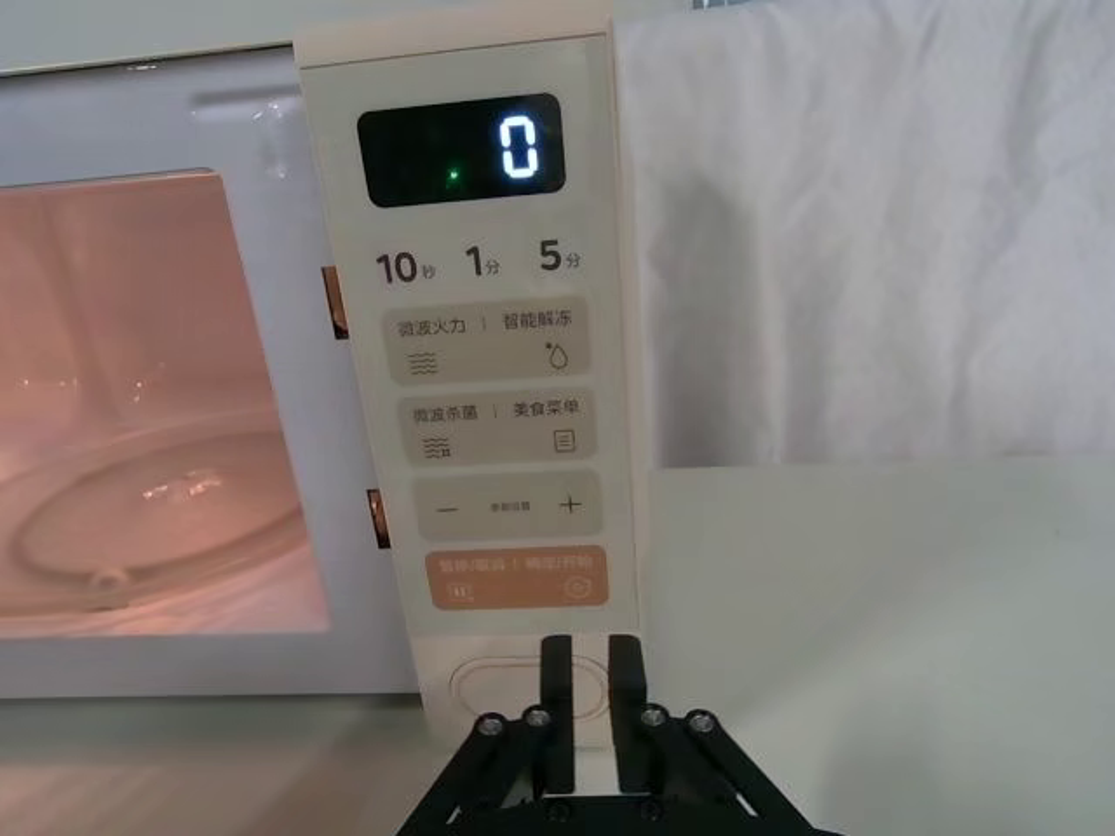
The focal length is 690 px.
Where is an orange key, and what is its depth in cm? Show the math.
Location: (507, 580)
Edge pixels: (428, 581), (607, 575)
Apparent span = sqrt((607 - 428)**2 + (581 - 575)**2) = 179 px
Physical span ~ 5.9 cm
Depth = focal length * physical span / apparent span = 690 * 5.9 / 179 = 22.7 cm
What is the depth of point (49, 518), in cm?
38.2
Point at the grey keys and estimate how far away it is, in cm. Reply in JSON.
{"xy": [492, 342], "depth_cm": 19.5}
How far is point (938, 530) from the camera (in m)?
0.39
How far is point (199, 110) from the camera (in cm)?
17.8
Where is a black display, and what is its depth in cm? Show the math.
Location: (462, 147)
Edge pixels: (363, 160), (563, 141)
Apparent span = sqrt((563 - 363)**2 + (160 - 141)**2) = 201 px
Physical span ~ 5.2 cm
Depth = focal length * physical span / apparent span = 690 * 5.2 / 201 = 17.9 cm
